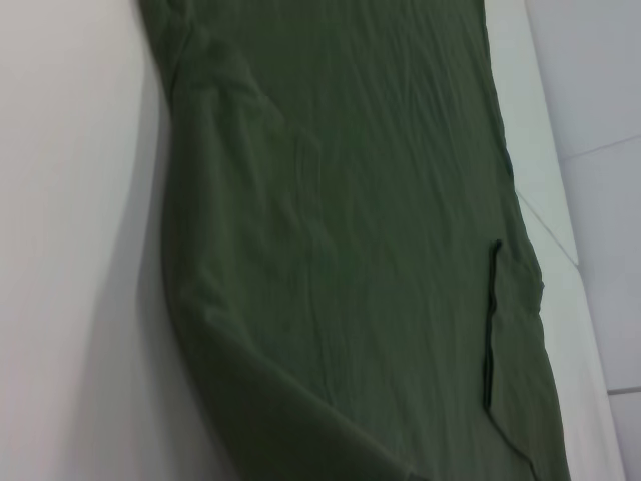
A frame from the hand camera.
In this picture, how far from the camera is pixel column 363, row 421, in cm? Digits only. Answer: 28.9
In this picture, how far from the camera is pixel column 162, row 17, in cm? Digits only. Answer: 23.9
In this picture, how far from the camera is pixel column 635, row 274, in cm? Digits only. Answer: 91.4
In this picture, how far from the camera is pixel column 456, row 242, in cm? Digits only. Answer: 47.0
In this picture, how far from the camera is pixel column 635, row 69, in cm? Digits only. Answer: 100.5
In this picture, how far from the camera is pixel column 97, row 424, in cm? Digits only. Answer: 17.1
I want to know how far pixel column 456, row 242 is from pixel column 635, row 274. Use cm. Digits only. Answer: 57.8
